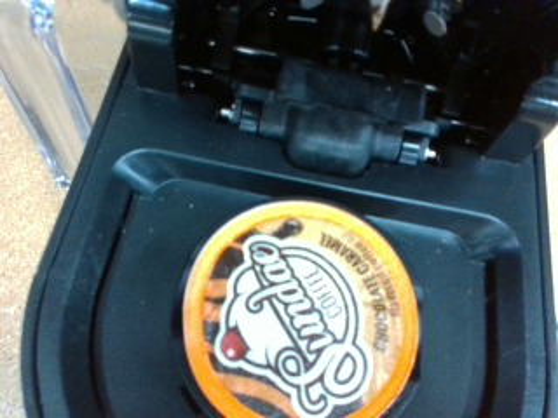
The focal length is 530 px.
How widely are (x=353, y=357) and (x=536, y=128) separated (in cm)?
7.3

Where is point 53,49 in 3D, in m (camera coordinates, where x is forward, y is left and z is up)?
(0.171, 0.074, 0.050)

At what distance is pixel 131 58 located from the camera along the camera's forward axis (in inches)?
5.23

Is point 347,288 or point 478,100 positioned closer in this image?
point 347,288

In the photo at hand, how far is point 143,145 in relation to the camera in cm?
13.4

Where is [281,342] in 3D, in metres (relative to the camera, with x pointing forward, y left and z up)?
(0.110, 0.001, -0.028)

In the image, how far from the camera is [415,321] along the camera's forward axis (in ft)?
0.379

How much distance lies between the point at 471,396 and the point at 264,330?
54mm

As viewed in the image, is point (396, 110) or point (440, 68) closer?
point (396, 110)

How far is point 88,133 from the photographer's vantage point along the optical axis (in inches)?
8.26

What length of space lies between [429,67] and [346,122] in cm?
3.9

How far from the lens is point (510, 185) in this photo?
0.142m

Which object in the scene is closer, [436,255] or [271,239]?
[271,239]

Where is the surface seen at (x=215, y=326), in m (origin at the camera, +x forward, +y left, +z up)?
(0.111, 0.015, -0.024)

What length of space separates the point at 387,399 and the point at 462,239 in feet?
0.175

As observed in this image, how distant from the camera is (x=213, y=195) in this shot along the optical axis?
14.1 centimetres

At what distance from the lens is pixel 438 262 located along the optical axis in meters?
0.140

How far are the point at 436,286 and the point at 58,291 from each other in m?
0.090

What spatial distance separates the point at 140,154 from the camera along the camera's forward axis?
0.437ft

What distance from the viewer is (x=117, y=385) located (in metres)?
0.118
